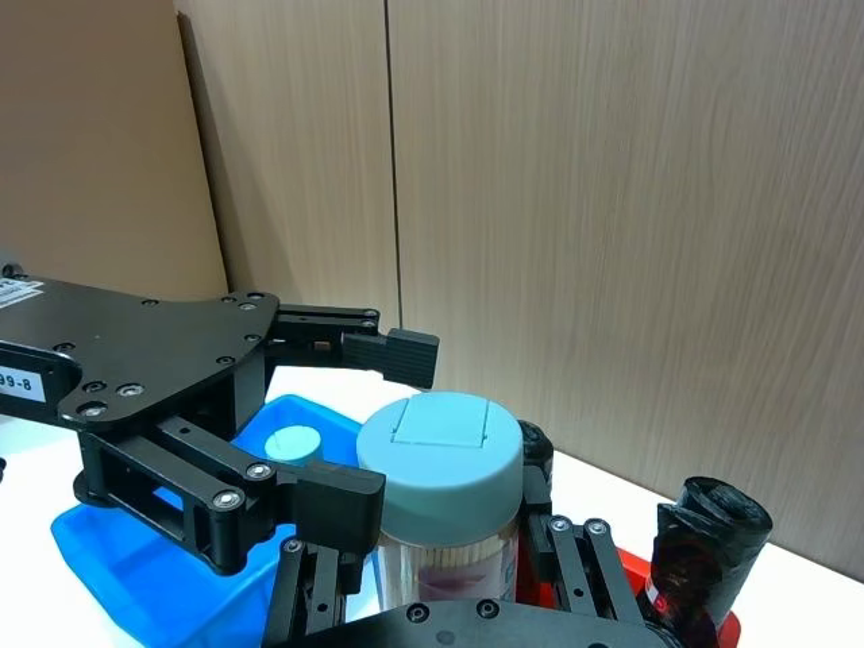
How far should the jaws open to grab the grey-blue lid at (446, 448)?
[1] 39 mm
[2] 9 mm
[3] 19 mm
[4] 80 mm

[1]

